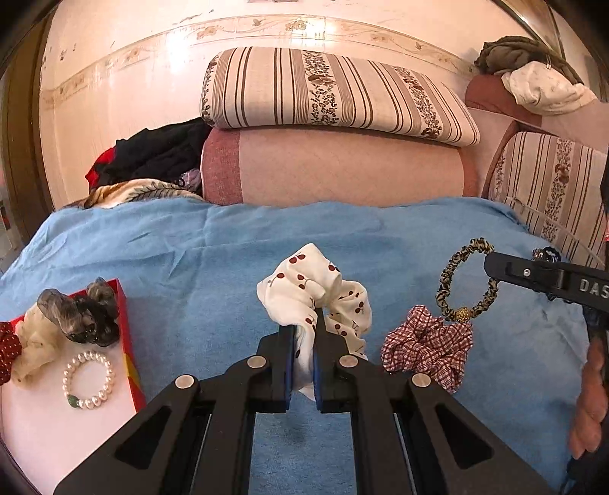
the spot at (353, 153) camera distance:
0.49 meters
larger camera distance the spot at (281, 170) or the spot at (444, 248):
the spot at (281, 170)
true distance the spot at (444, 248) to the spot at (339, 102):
0.35 meters
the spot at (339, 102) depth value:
0.41 meters
